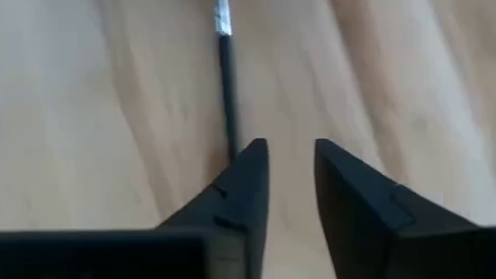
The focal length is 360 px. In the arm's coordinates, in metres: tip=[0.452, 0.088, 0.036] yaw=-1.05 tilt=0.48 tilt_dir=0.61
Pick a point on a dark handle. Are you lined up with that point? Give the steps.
Dark handle: pixel (227, 95)
Where the gripper would land: (292, 147)
Offset right in the image ≈ -0.027 m
Offset up in the image ≈ 0.021 m
Image right, in the arm's axes = (cos(yaw), sin(yaw)) = (cos(-1.05), sin(-1.05)) = (0.498, -0.867)
Image up, in the arm's axes = (-sin(yaw), cos(yaw)) = (0.867, 0.498)
Move = offset right × image right + offset up × image up = -0.027 × (0.498, -0.867) + 0.021 × (0.867, 0.498) = (0.005, 0.034) m
New position = tip + move = (0.452, 0.088) + (0.005, 0.034) = (0.457, 0.122) m
Distance to move = √(0.005² + 0.034²) = 0.034 m
Lined up (within 0.02 m)? 0.034 ≥ 0.02, so no
